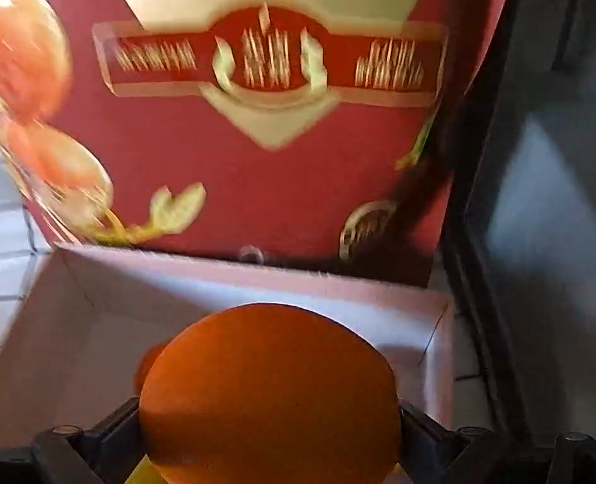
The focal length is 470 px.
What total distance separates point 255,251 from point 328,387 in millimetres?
116

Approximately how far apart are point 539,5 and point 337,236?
0.476 feet

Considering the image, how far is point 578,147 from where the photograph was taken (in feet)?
0.543

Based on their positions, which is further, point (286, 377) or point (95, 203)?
point (95, 203)

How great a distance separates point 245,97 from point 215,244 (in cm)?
7.3

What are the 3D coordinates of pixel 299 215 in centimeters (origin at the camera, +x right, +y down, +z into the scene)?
(0.1, -1.1, 18.9)

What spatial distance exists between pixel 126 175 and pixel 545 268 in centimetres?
17.9

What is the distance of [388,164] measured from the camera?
0.167 m

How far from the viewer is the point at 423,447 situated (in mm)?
93

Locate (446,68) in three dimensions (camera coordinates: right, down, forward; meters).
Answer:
(0.049, -0.058, 0.144)

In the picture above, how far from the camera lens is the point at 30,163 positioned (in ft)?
0.668

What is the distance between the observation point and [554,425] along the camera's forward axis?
163mm

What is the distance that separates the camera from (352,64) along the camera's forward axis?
5.55 inches

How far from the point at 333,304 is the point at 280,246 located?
1.33 inches

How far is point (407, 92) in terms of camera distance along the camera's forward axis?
0.146m

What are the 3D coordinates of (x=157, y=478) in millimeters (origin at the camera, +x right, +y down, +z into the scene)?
(-49, 83, 146)

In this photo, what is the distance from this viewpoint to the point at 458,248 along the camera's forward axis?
24.0 centimetres

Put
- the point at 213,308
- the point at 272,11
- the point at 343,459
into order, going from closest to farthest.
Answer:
the point at 343,459
the point at 272,11
the point at 213,308

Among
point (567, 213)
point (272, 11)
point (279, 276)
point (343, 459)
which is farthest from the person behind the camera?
point (279, 276)

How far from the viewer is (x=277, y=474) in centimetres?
8.9

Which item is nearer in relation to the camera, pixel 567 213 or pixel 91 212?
pixel 567 213

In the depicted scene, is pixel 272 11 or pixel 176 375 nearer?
pixel 176 375

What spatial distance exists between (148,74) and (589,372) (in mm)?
189
